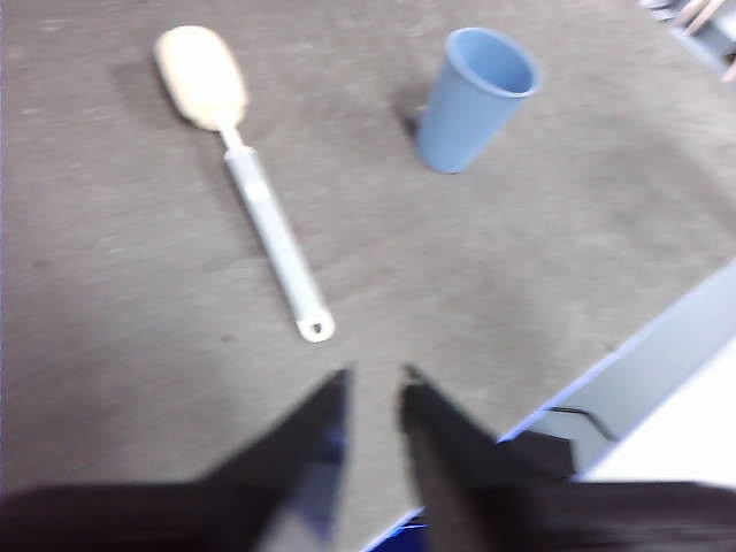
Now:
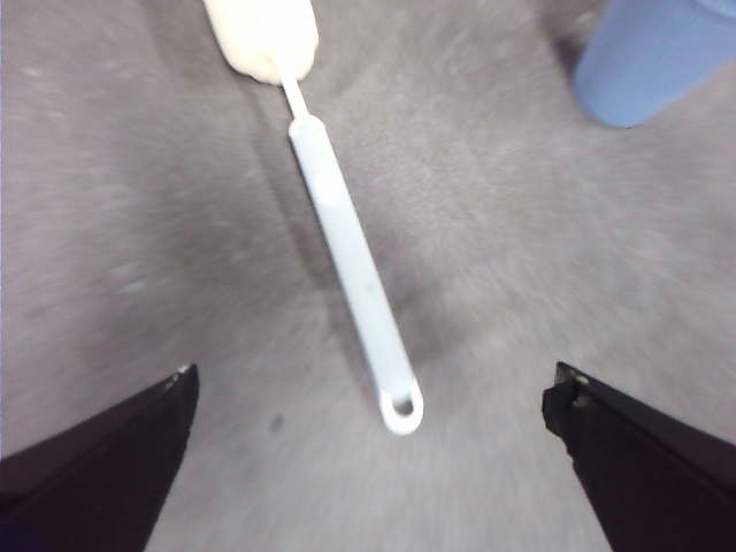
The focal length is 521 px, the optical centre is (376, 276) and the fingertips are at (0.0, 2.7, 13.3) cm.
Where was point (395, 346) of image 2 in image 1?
[310, 288]
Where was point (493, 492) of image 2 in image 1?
[380, 379]
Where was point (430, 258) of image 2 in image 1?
[327, 242]
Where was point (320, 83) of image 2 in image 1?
[245, 132]
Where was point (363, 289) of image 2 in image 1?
[286, 251]
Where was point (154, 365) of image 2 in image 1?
[136, 300]
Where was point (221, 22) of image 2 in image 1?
[177, 84]
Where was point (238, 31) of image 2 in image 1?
[188, 92]
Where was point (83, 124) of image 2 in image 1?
[70, 147]
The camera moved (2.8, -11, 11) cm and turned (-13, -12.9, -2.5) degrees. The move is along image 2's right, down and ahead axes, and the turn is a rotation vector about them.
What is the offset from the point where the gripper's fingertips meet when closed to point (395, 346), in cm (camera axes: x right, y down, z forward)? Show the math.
Match in image 1: (310, 288)
Lens distortion: small
With the camera's turn undone = (310, 288) rotated by (13, 12.9, 2.5) degrees = (430, 168)
Parallax in y = 168 - 346 = -178 px
Pixels from centre = 168 - 276 = -108 px
Depth = (focal length * move down - pixels from centre * move ahead) / parallax = (521 * (-11) - (-108) * 11) / (-178) = (-5731 - (-1188)) / (-178) = -4543 / (-178) = 25.5 cm
Right of the camera = (x - centre x) * depth / focal length = (395 - 376) * 25.5 / 521 = 0.9 cm
Down from the camera = (y - centre y) * depth / focal length = (346 - 276) * 25.5 / 521 = 3.4 cm
Offset = (right, down, depth) - fingertips = (0.9, 3.4, 25.5) - (0.0, 2.7, 13.3) = (0.9, 0.7, 12.2) cm
Would closing now pinch that exact spot? no
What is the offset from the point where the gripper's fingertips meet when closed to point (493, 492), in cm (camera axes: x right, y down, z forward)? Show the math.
Match in image 1: (380, 379)
Lens distortion: small
With the camera's turn undone = (380, 379) rotated by (13, 12.9, 2.5) degrees = (497, 263)
Parallax in y = 263 - 492 = -229 px
Pixels from centre = 263 - 276 = -13 px
Depth = (focal length * move down - pixels from centre * move ahead) / parallax = (521 * (-11) - (-13) * 11) / (-229) = (-5731 - (-143)) / (-229) = -5588 / (-229) = 24.4 cm
Right of the camera = (x - centre x) * depth / focal length = (493 - 376) * 24.4 / 521 = 5.5 cm
Down from the camera = (y - centre y) * depth / focal length = (492 - 276) * 24.4 / 521 = 10.1 cm
Offset = (right, down, depth) - fingertips = (5.5, 10.1, 24.4) - (0.0, 2.7, 13.3) = (5.5, 7.4, 11.1) cm
Would closing now pinch that exact spot? no
